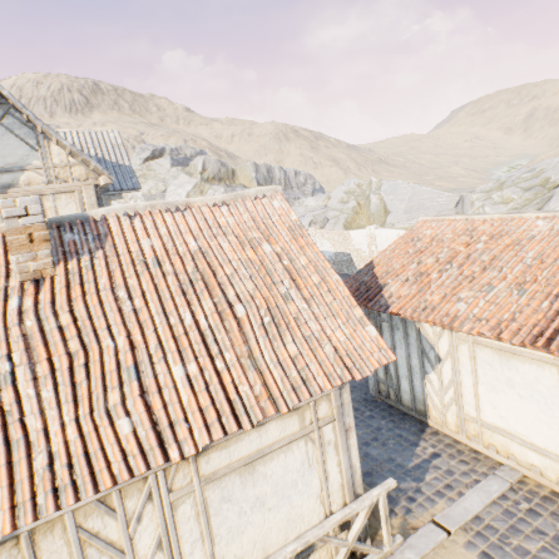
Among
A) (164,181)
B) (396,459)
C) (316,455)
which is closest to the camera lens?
(316,455)

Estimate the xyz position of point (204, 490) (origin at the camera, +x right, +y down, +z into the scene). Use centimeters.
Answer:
(-94, 265, 538)

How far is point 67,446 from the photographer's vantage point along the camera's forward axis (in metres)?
4.77

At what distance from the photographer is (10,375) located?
506 centimetres

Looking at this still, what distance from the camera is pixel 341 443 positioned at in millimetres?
6358

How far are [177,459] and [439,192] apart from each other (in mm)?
26206

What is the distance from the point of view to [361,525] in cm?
630

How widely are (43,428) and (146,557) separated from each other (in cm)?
196

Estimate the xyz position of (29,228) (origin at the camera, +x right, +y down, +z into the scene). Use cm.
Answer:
(-364, -76, 584)

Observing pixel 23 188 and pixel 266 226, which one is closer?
pixel 266 226

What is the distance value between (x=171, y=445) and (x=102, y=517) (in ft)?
3.24

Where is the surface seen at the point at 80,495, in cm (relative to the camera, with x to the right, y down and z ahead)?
(-213, 229, 456)

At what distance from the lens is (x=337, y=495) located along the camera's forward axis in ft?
21.2

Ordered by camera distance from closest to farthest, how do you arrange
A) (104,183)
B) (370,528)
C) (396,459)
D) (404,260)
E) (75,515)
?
(75,515), (370,528), (396,459), (404,260), (104,183)

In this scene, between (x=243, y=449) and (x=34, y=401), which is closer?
(x=34, y=401)

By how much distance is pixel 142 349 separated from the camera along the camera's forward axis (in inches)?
224

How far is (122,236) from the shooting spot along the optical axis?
22.2 feet

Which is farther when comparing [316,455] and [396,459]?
[396,459]

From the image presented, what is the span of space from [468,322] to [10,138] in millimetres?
12222

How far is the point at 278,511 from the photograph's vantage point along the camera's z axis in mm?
5964

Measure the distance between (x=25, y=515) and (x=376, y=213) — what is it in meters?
29.1

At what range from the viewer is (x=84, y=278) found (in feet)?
20.3

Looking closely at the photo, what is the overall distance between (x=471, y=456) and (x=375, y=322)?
11.7 feet
